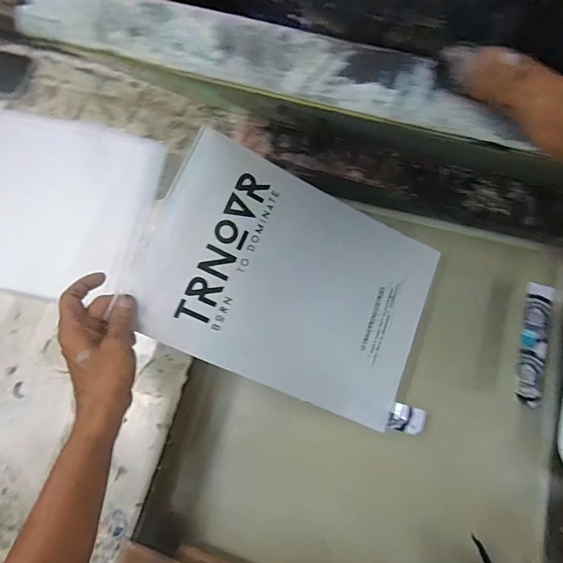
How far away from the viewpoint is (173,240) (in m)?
0.445

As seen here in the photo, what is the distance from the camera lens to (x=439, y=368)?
1.792ft

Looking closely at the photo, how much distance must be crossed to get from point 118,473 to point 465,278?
530mm

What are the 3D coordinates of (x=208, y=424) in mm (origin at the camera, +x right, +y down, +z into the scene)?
(-98, 190, 528)

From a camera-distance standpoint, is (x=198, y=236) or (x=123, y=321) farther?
(x=198, y=236)

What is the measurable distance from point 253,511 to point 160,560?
0.121 meters

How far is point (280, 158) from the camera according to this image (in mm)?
587

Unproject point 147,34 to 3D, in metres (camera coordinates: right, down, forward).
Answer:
(-0.069, -0.127, 0.204)

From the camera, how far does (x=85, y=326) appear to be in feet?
1.271

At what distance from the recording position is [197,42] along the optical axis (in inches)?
7.76

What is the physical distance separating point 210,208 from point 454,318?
372mm

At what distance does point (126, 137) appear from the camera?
1.973ft

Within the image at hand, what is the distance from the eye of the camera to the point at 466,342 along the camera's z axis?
1.808 ft

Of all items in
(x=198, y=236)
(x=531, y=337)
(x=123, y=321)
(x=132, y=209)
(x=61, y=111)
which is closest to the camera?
(x=123, y=321)

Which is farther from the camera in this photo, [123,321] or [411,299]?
[411,299]

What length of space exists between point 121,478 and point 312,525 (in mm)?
251

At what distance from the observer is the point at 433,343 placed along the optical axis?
55.8cm

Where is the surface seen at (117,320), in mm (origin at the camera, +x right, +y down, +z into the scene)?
(-167, 40, 403)

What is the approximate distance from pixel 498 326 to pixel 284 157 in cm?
38.5

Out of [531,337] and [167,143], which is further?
[167,143]

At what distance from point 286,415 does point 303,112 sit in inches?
17.08

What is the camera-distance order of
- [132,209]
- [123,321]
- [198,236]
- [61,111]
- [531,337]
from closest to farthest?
1. [123,321]
2. [198,236]
3. [531,337]
4. [132,209]
5. [61,111]

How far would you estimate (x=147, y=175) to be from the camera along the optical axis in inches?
22.81
